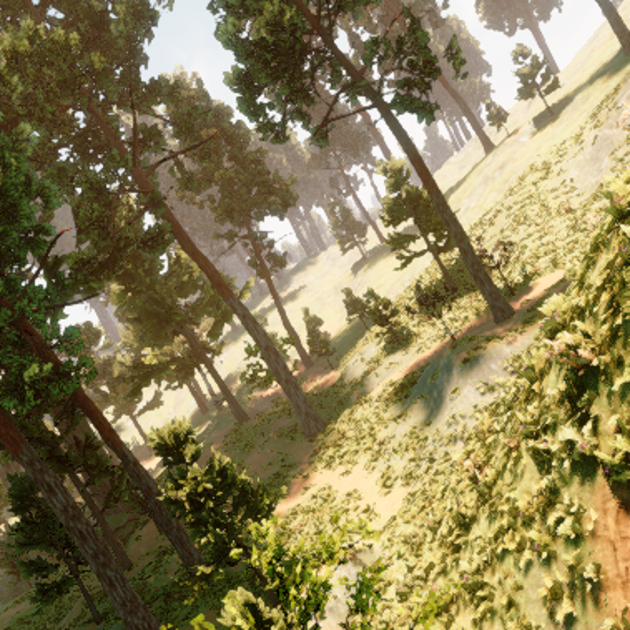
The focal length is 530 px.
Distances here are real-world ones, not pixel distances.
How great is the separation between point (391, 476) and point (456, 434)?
3360 millimetres

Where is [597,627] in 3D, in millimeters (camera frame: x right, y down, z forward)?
(3989, 4433, 7339)

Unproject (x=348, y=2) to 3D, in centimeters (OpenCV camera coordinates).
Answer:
(128, -1212, 2159)

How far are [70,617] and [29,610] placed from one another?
19.3 feet

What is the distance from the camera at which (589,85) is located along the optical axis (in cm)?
4207

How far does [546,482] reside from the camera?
8715 mm

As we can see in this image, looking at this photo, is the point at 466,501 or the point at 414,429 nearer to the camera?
the point at 466,501

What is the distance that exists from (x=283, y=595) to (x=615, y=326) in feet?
19.5

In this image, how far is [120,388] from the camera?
58014mm

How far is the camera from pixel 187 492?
14502 millimetres

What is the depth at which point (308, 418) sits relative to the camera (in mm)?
29168

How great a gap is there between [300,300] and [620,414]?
68.1 m

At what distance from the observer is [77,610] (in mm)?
22499

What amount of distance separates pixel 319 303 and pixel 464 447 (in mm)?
51368

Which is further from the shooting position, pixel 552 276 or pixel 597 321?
pixel 552 276

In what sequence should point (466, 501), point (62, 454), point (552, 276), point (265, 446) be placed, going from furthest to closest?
point (265, 446) > point (552, 276) > point (62, 454) > point (466, 501)

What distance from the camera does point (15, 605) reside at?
29.8 meters

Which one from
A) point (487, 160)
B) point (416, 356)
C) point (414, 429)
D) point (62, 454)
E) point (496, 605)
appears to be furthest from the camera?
point (487, 160)

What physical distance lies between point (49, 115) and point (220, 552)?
71.3 ft

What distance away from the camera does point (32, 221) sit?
1922cm

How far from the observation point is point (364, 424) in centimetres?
2441

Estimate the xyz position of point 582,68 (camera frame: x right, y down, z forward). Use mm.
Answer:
(25382, -23141, 52579)

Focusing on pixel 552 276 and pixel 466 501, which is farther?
pixel 552 276
